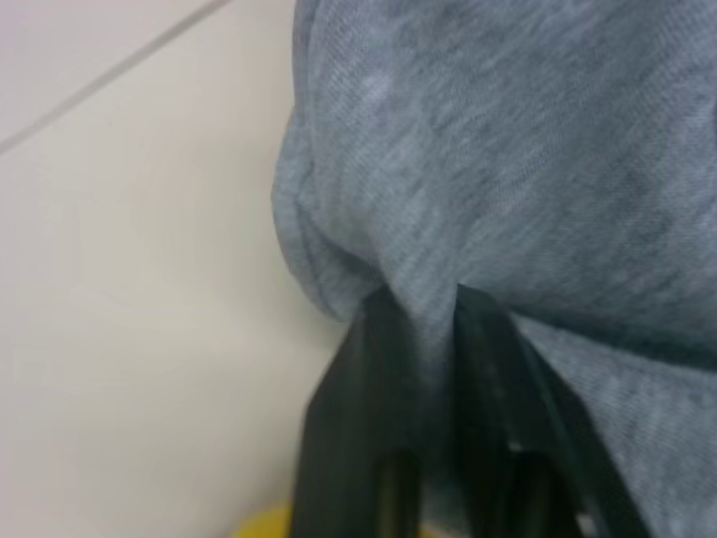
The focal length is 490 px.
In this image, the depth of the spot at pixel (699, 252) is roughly 3.1 inches.
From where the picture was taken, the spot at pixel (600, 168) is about 3.4 inches away.
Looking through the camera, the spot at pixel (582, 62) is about 3.4 inches away.
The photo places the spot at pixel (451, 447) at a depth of 3.0 inches.
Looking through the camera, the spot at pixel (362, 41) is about 3.2 inches away.
